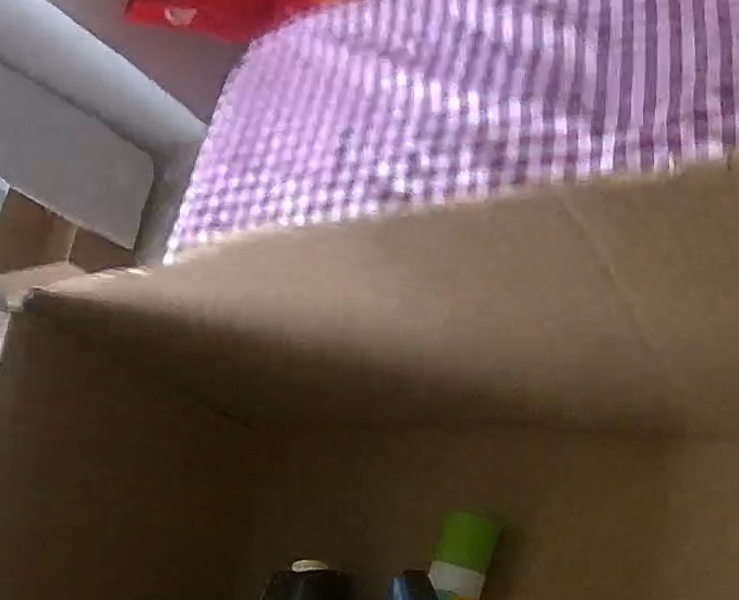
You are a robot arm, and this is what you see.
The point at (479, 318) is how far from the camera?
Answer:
16.1 cm
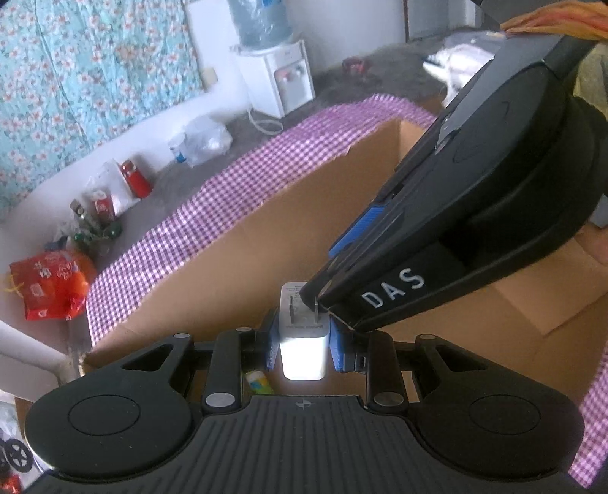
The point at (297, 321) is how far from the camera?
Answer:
12.1 cm
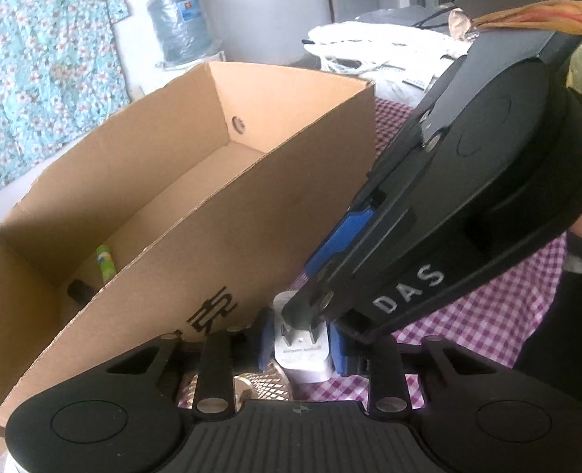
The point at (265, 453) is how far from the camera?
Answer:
4.5 cm
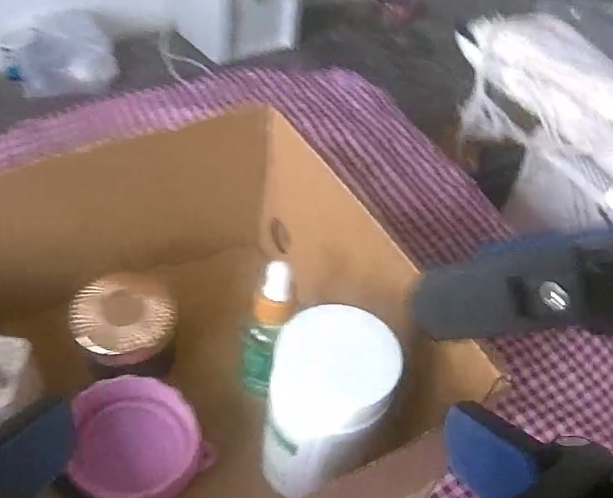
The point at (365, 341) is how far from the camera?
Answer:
22.5 cm
